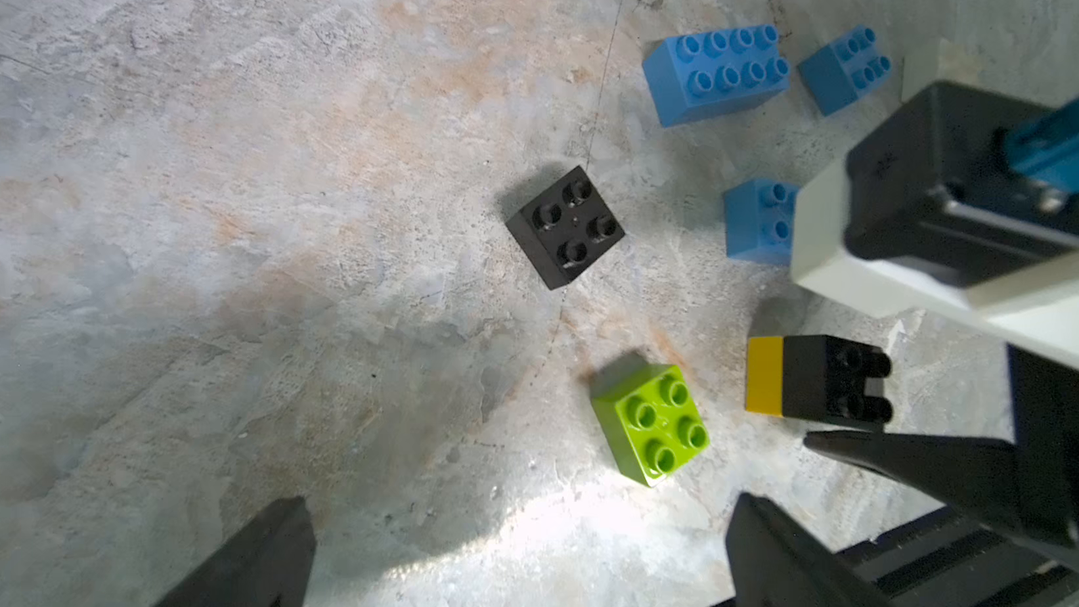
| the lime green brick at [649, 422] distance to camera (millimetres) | 160 |
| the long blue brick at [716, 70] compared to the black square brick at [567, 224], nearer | black square brick |
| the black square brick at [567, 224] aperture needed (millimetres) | 36 |
